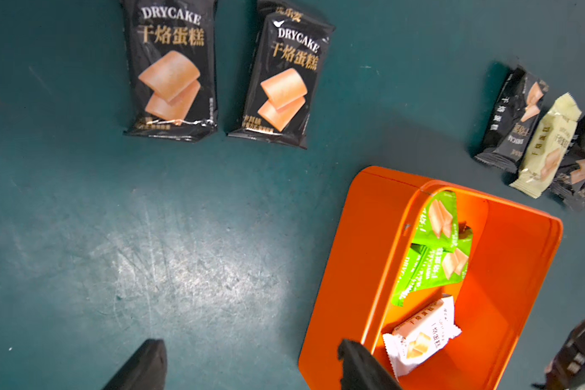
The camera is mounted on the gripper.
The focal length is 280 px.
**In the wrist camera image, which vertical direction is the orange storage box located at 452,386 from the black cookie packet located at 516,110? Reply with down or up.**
down

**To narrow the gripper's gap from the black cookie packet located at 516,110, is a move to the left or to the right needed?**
right

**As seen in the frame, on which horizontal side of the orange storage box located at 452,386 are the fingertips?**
left

